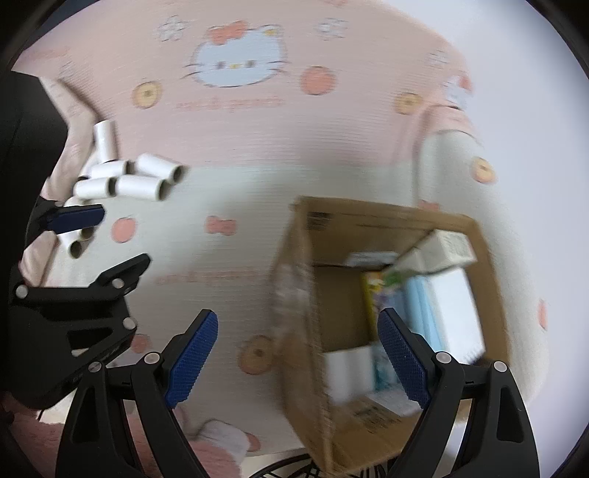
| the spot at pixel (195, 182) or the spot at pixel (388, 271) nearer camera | the spot at pixel (388, 271) |
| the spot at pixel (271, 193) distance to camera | 45.7 cm |
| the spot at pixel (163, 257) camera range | 34.2 cm |
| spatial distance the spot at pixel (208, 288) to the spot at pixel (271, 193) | 22.9 cm |
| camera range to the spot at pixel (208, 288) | 34.5 cm |
